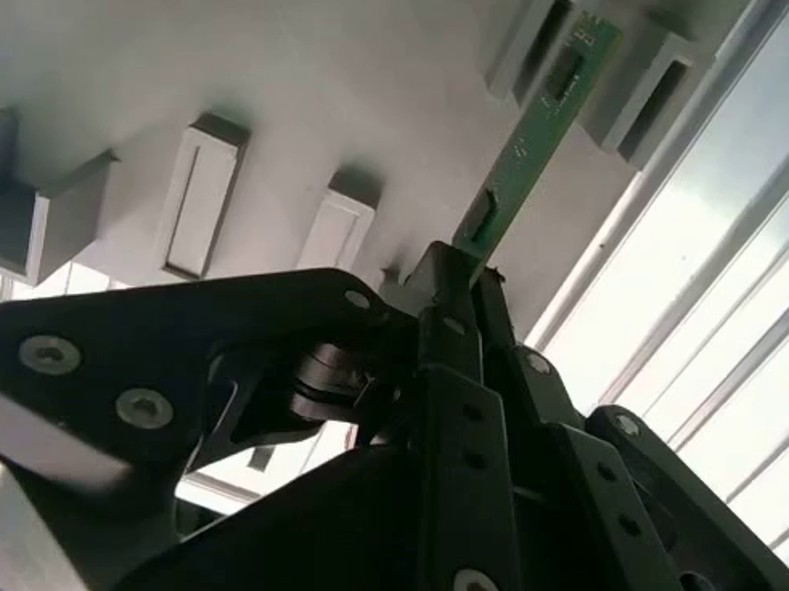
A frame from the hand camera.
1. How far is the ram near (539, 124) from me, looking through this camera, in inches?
6.1 in
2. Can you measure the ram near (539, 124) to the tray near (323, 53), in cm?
7.7 cm
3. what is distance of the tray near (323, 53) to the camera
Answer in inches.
7.6 in
